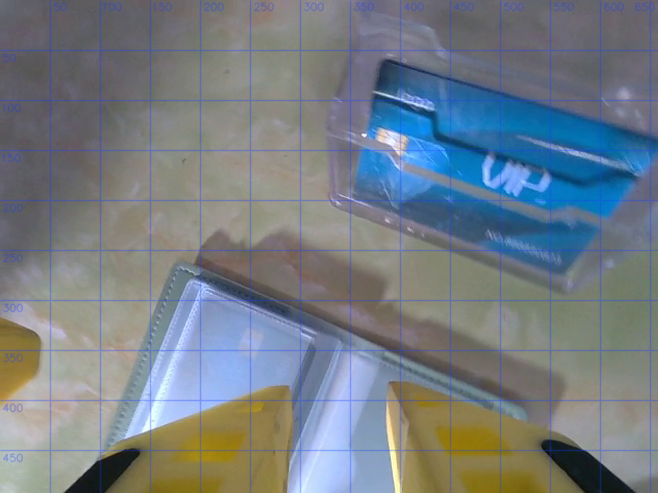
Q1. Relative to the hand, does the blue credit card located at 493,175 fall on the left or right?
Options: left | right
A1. right

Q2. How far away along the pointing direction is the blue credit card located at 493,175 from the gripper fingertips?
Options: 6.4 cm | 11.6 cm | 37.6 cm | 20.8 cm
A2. 6.4 cm

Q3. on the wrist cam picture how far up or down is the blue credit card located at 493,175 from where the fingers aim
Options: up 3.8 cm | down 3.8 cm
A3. up 3.8 cm

